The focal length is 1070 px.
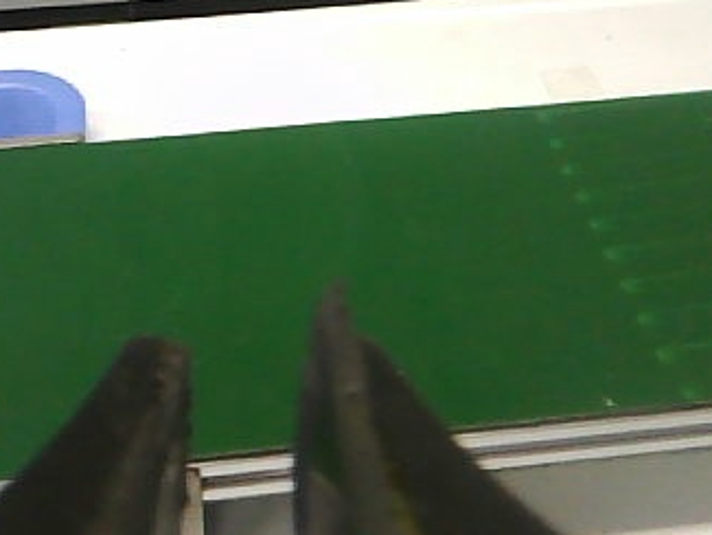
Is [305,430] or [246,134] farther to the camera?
[246,134]

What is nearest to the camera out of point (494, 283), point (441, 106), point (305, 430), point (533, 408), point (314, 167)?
point (305, 430)

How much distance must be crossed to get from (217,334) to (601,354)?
0.409ft

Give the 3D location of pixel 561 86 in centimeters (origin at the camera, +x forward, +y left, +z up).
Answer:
(56.5, -10.7, 9.4)

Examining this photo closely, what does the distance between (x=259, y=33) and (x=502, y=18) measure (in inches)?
5.41

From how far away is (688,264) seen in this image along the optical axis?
391 mm

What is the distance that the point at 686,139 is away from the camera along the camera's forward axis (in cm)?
43.7

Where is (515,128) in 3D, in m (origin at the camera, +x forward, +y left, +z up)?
(0.436, -0.064, 0.056)

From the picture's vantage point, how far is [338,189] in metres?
0.408

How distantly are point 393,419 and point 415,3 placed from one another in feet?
1.784

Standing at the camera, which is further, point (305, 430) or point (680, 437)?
point (680, 437)

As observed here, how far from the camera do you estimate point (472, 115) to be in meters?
0.440

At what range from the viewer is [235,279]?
376 millimetres

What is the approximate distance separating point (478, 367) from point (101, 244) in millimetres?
139

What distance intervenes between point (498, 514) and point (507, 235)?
318 mm

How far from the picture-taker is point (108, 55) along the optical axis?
56.9 centimetres

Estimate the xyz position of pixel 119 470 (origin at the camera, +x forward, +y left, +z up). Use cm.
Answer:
(8.6, 1.9, -1.6)

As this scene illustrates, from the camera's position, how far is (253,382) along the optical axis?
0.347 meters

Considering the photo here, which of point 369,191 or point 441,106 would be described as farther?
point 441,106

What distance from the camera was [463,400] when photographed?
0.348 m

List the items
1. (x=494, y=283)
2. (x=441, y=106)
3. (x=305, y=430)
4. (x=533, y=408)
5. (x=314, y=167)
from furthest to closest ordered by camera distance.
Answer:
(x=441, y=106) → (x=314, y=167) → (x=494, y=283) → (x=533, y=408) → (x=305, y=430)

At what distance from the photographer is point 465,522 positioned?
8.1cm

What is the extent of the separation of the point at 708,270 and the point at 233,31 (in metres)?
0.306
